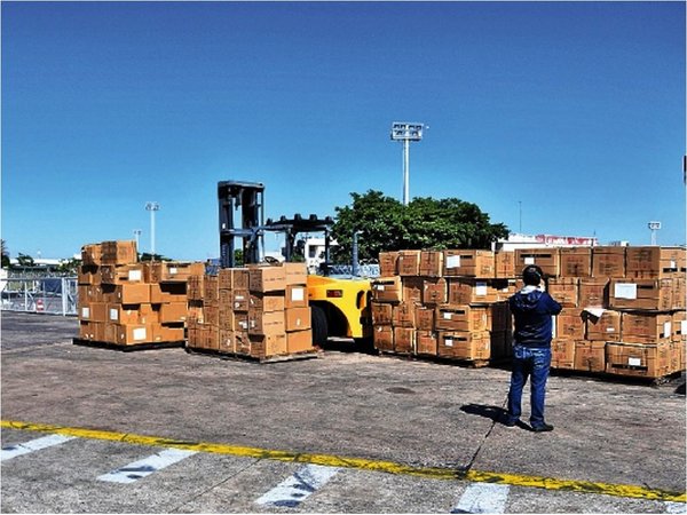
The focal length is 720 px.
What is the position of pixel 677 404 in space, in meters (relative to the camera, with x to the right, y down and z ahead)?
(4.21, 1.85, 9.13)

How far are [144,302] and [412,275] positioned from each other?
5620 mm

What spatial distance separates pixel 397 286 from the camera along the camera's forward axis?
13242 millimetres

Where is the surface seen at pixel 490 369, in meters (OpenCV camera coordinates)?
(2.47, 1.87, 12.16)

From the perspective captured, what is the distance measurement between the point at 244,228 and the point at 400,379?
18.1ft

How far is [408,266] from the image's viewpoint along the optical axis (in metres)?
13.2

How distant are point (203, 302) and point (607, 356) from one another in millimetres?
7399

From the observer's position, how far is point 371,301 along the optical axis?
14.0 m

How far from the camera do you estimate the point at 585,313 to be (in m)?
11.0

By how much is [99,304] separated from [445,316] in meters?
7.39

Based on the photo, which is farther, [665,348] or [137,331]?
[137,331]

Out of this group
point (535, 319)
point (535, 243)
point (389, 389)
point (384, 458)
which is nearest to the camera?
point (384, 458)

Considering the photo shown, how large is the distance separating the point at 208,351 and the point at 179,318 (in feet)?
5.91

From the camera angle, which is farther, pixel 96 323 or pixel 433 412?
pixel 96 323

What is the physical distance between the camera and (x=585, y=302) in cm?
1103

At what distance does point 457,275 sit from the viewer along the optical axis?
1241 centimetres

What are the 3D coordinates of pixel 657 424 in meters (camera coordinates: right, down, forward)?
(3.49, 1.85, 8.04)

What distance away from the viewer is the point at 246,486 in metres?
5.75

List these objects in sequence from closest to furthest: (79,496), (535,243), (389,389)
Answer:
(79,496) < (389,389) < (535,243)

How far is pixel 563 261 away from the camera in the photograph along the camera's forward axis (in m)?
11.4

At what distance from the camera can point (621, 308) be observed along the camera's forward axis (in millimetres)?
10695

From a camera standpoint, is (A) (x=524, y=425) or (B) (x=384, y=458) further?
(A) (x=524, y=425)

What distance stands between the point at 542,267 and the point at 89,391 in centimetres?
706
